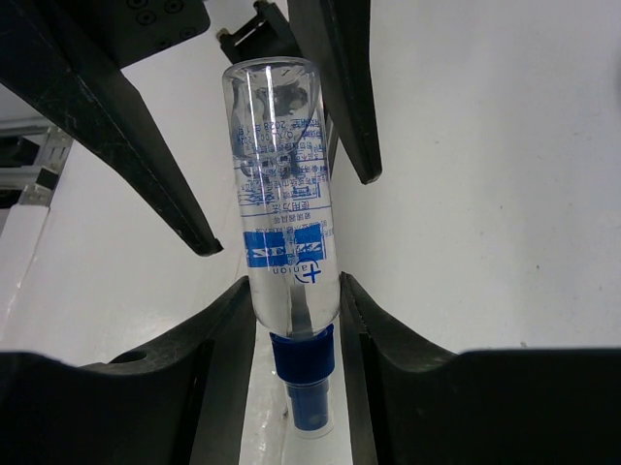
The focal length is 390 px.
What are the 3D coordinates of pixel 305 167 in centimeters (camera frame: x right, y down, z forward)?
(-0.2, -2.1, 11.9)

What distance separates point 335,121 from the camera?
13.3 cm

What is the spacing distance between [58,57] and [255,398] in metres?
0.38

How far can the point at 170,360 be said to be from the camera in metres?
0.07

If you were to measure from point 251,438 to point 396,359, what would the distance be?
0.38 m

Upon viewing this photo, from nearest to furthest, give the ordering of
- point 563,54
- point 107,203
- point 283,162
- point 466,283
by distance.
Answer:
1. point 283,162
2. point 466,283
3. point 563,54
4. point 107,203

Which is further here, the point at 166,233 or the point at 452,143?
the point at 166,233

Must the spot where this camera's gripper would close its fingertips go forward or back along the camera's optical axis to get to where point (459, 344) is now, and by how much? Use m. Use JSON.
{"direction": "forward", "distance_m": 0.197}

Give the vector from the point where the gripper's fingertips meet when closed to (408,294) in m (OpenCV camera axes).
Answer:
(0.100, 0.039, 0.227)

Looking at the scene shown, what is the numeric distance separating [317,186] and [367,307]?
4.1 cm

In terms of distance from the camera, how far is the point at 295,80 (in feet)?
0.38

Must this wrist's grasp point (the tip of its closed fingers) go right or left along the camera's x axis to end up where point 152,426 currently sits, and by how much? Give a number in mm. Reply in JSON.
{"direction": "left", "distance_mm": 18}

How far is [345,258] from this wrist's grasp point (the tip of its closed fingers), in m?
0.27

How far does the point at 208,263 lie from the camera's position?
18.90 inches

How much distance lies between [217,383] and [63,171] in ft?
2.37

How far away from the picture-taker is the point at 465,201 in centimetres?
38.3

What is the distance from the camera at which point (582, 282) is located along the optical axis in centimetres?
32.4

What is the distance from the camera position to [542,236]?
34.7cm

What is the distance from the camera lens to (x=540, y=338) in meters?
0.32

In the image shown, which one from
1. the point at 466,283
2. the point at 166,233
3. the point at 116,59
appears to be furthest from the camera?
the point at 166,233

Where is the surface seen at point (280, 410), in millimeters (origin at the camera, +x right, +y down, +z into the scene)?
(-32, 178, 387)

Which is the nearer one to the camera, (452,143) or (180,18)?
(180,18)

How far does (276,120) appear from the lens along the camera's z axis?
0.377ft

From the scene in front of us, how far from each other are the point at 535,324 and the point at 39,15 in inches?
14.70

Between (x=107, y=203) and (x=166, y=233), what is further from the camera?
(x=107, y=203)

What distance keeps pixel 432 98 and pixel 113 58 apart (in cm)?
37.4

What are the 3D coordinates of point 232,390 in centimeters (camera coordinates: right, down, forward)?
(-2.0, 4.0, 9.8)
